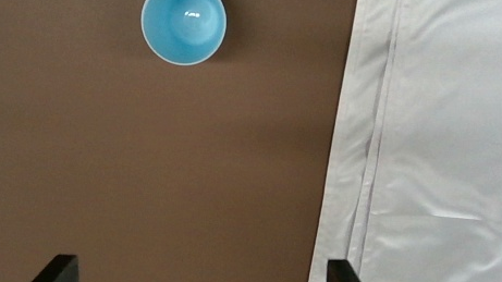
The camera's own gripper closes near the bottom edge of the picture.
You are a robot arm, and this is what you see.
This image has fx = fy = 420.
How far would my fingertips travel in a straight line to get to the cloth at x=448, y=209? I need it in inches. 16.7 in
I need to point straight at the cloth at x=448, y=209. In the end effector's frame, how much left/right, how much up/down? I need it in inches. 10.4 in to the right, 2.8 in down
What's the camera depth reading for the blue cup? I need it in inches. 17.8 in
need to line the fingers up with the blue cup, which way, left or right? Left
